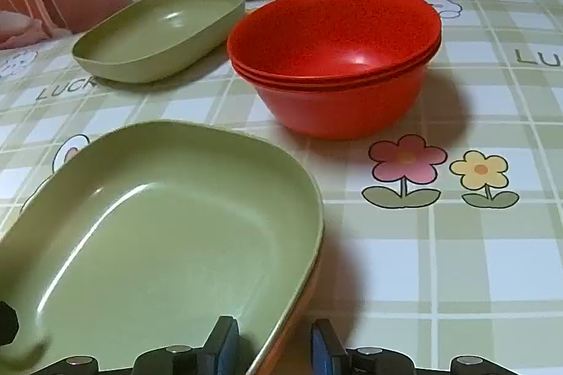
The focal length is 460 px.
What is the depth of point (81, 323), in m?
0.182
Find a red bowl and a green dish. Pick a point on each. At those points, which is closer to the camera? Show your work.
Red bowl: at (354, 111), depth ≈ 21.7 cm
Green dish: at (157, 36), depth ≈ 40.1 cm
Compare the depths: 21.7 < 40.1
Closer: red bowl
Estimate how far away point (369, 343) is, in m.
0.173
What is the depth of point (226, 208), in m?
0.195
